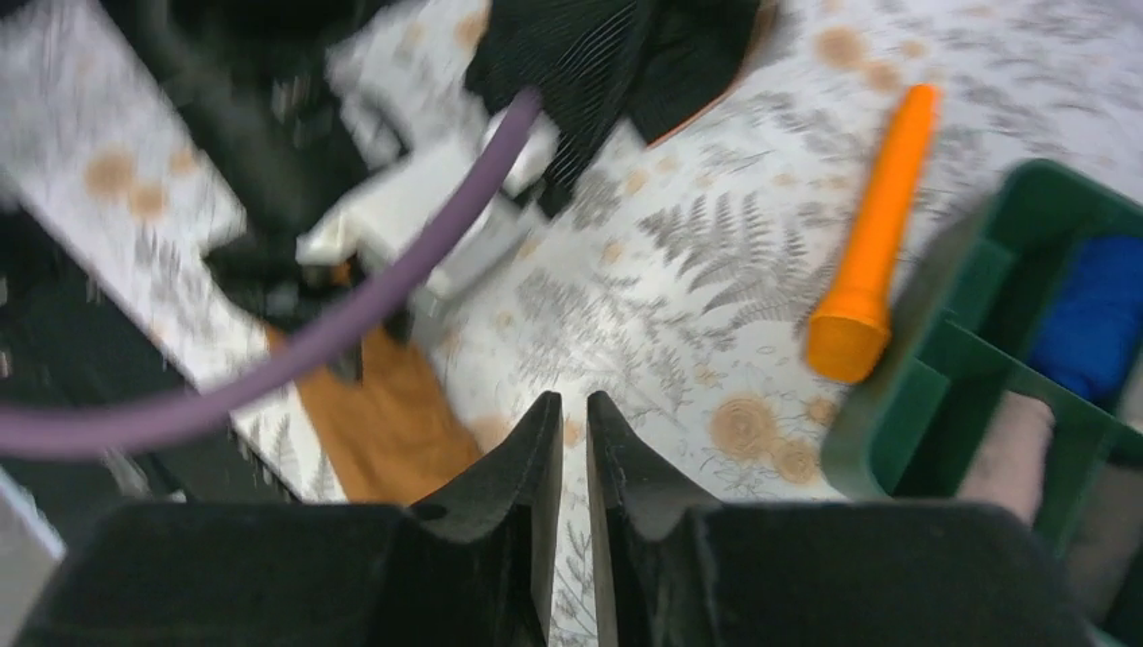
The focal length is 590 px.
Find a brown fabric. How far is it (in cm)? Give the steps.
Pixel: (398, 445)
Edge pixels: (328, 455), (441, 390)
Apparent span = √((441 − 328)² + (455 − 390)²) = 130 px
True span ≈ 7.8 cm
Distance = focal length × true span / apparent span = 590 × 7.8 / 130 = 35.4 cm
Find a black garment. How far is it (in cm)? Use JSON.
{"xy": [640, 59], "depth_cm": 42.1}
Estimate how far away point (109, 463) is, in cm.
38.5
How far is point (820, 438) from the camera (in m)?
0.394
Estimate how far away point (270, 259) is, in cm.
22.6
